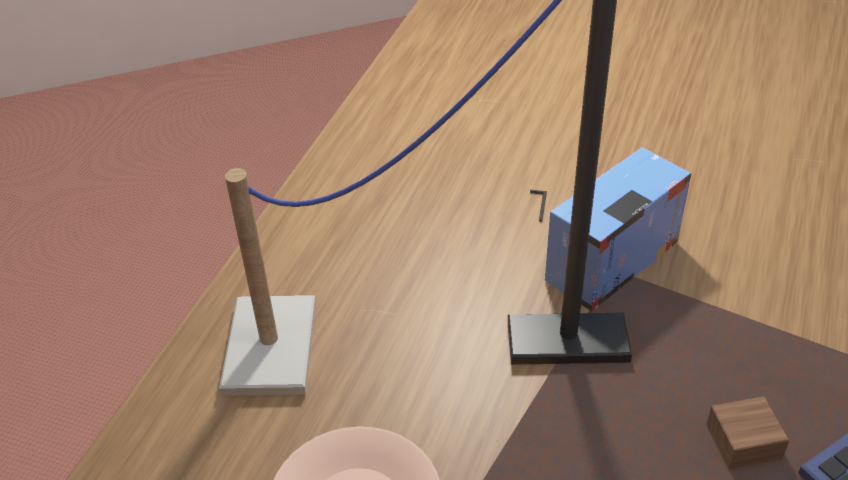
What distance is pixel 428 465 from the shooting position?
2.719 feet

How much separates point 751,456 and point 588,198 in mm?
261

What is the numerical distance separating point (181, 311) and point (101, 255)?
29.1cm

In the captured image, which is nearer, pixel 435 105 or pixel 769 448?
pixel 769 448

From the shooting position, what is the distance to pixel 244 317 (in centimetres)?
96.6

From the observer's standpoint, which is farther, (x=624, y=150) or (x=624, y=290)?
(x=624, y=150)

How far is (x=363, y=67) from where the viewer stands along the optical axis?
2.876 meters

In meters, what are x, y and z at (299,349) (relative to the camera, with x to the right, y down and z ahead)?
(-0.119, 0.104, 0.934)

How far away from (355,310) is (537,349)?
0.191m

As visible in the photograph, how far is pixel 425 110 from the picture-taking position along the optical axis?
1242 mm

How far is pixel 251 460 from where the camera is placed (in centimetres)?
86.2

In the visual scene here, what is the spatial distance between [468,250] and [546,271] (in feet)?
0.308

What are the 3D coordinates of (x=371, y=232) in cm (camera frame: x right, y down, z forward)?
(-5.8, -0.8, 107.6)

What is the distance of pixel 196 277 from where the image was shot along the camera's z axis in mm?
2250

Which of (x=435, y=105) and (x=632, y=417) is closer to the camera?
(x=632, y=417)

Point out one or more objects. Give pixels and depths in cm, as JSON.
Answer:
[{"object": "block", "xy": [747, 432], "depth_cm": 83.3}]

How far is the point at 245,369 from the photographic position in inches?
36.12

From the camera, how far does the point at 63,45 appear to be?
2772mm
